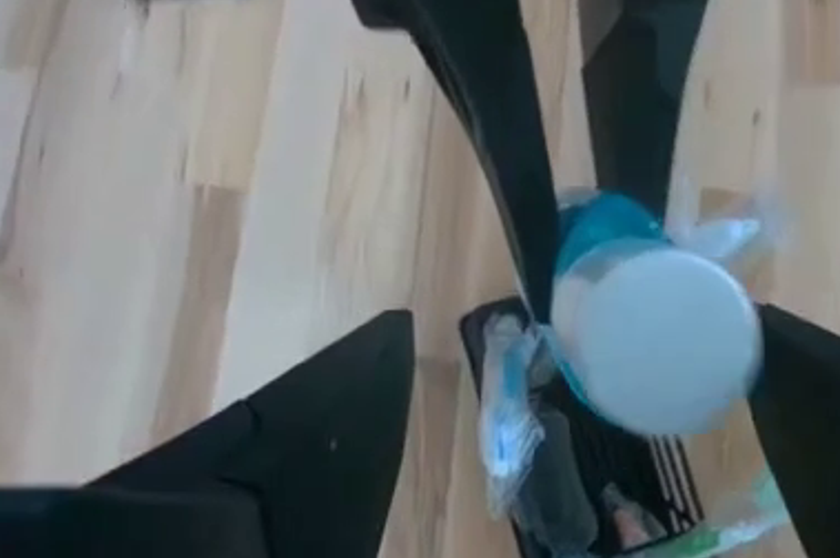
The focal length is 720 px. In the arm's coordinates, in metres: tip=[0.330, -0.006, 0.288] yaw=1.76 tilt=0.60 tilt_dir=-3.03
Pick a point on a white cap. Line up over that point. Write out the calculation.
White cap: at (661, 339)
Where the gripper would land: (587, 326)
Offset right in the picture: about 0.006 m
Offset up in the picture: about -0.003 m
Picture right, in the arm's axes = (cos(yaw), sin(yaw)) = (cos(1.76), sin(1.76)) = (-0.188, 0.982)
Picture up, in the arm's axes = (-sin(yaw), cos(yaw)) = (-0.982, -0.188)
Move = offset right * picture right + offset up * picture up = 0.006 * (-0.188, 0.982) + (-0.003) * (-0.982, -0.188) = (0.002, 0.006) m
New position = tip + move = (0.330, -0.006) + (0.002, 0.006) = (0.332, 0.000) m
Distance to move = sqrt(0.002^2 + 0.006^2) = 0.006 m
Lined up to begin with (within 0.02 m)? 0.006 < 0.02, so yes
